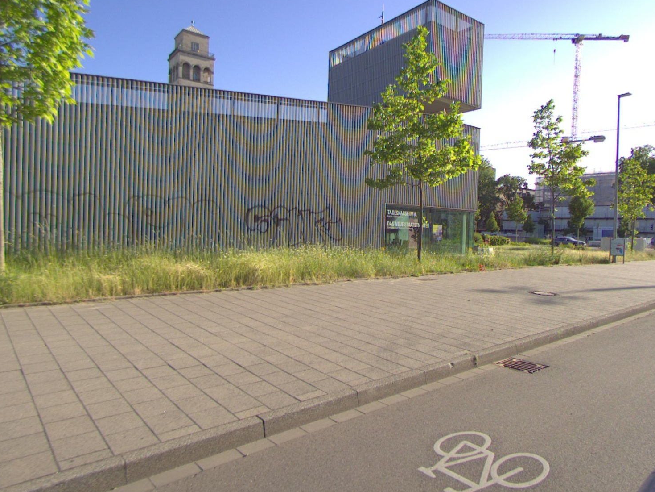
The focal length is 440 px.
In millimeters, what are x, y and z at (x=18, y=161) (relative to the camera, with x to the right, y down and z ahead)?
(-9351, -2466, 13302)

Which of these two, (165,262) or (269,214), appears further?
(269,214)

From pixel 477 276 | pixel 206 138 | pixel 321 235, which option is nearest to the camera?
pixel 477 276

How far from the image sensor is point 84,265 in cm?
922

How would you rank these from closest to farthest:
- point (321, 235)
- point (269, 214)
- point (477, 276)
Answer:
point (477, 276), point (269, 214), point (321, 235)

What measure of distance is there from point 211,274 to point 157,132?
8.62m

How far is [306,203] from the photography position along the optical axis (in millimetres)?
19421

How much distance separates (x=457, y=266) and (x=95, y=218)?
12.3 m

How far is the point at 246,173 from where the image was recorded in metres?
17.6

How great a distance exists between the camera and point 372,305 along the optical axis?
317 inches

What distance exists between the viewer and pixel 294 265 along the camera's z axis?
10.7 metres

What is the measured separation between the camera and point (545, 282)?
1244 cm

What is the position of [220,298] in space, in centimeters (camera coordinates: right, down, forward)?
(-195, 93, 809)

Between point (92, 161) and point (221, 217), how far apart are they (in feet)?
15.7

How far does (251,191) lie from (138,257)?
9.23 m

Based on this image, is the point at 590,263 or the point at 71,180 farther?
the point at 590,263

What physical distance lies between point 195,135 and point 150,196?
2.73 metres

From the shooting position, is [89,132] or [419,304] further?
[89,132]

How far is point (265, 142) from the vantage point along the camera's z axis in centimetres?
1812

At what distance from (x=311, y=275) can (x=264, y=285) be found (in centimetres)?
163

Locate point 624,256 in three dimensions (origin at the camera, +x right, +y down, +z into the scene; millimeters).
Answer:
(17089, 558, 25620)

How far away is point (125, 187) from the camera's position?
49.4ft

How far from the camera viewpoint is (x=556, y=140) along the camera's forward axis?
73.2 ft
